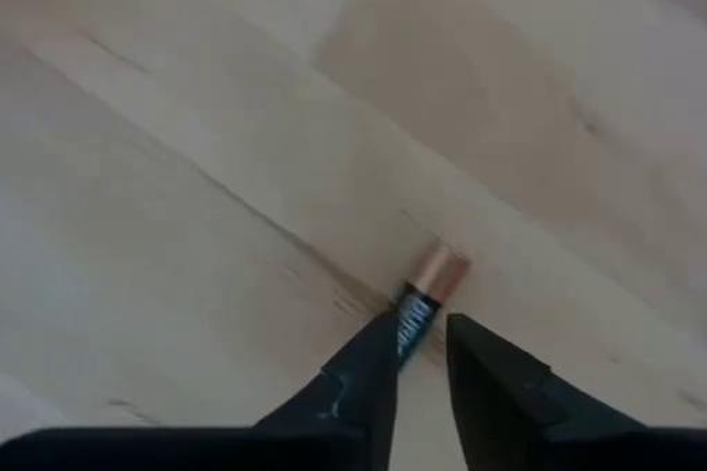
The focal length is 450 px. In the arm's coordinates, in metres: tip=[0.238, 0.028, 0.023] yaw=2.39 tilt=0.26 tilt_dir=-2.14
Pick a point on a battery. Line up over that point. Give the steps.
Battery: pixel (429, 292)
Spot straight below the gripper: (421, 304)
Offset right in the picture ≈ 0.003 m
Offset up in the picture ≈ 0.003 m
Picture right, in the arm's axes = (cos(yaw), sin(yaw)) = (cos(2.39), sin(2.39)) = (-0.731, 0.683)
Picture up, in the arm's axes = (-sin(yaw), cos(yaw)) = (-0.683, -0.731)
Move = offset right · picture right + offset up · picture up = 0.003 · (-0.731, 0.683) + 0.003 · (-0.683, -0.731) = (-0.004, 0.000) m
New position = tip + move = (0.238, 0.028) + (-0.004, 0.000) = (0.234, 0.028) m
Length of the move = √((-0.004)² + 0.000²) = 0.004 m
Lined up to begin with (within 0.02 m)? 0.004 < 0.02, so yes
